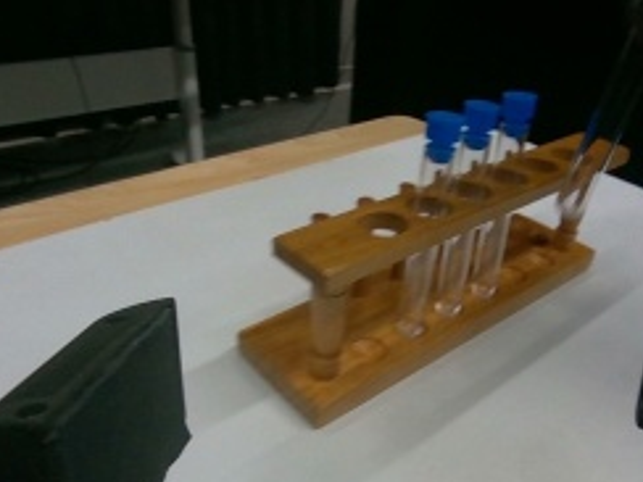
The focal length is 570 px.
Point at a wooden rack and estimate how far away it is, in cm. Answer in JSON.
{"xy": [328, 348], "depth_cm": 25.9}
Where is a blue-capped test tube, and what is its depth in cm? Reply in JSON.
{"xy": [441, 119], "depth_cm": 24.6}
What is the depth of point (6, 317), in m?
0.311
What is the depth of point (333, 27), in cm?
250.7
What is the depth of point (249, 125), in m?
2.292
